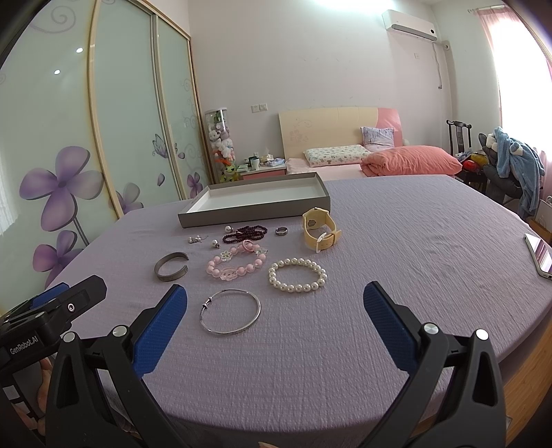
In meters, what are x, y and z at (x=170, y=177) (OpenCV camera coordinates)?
(-0.825, -0.360, 1.514)

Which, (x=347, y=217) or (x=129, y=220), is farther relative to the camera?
(x=129, y=220)

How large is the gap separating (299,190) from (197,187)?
1692 millimetres

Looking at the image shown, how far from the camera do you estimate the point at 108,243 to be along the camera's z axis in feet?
1.455

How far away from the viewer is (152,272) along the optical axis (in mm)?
310

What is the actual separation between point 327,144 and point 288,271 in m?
2.256

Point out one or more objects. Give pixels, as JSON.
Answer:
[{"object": "garnet bead strand", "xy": [245, 233]}, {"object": "yellow watch", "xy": [319, 229]}, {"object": "empty grey tray", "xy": [255, 202]}, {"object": "pearl bracelet", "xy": [297, 274]}, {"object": "thin silver bangle", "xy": [231, 312]}, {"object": "dark ring", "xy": [281, 231]}]

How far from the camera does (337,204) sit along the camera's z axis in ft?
1.483

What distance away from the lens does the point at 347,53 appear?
1794mm

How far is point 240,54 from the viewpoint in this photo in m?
1.829

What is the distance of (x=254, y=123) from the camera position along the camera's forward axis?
7.245 ft

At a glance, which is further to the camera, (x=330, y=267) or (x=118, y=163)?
(x=118, y=163)

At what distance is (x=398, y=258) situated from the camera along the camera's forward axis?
0.260m

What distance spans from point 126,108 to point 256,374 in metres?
1.466

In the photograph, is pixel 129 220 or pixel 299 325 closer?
pixel 299 325

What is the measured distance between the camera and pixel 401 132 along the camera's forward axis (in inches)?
82.76

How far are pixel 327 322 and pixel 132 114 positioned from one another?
4.894 feet

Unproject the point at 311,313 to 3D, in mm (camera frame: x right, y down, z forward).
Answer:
(38, 96, 211)
